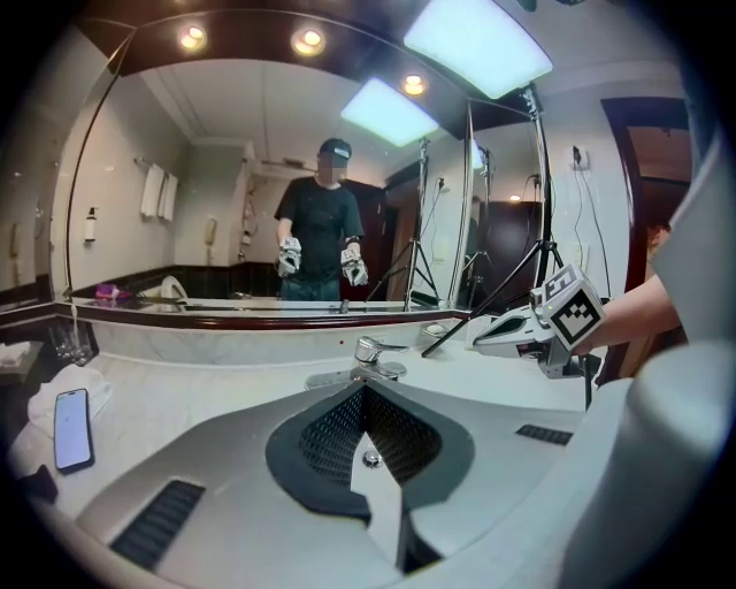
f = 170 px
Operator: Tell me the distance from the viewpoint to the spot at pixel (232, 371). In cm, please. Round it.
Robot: 34 cm
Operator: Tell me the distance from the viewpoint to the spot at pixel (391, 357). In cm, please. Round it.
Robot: 52 cm
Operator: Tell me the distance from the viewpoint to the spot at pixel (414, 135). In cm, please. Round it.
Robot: 72 cm
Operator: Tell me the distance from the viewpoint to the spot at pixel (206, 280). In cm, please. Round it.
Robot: 130 cm
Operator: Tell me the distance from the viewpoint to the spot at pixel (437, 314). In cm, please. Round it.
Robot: 60 cm
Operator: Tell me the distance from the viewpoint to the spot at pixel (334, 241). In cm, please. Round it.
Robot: 104 cm
